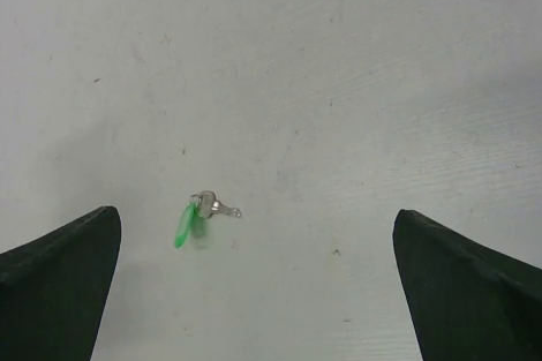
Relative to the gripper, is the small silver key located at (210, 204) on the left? yes
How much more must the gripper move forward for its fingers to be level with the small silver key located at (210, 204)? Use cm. about 16.0cm
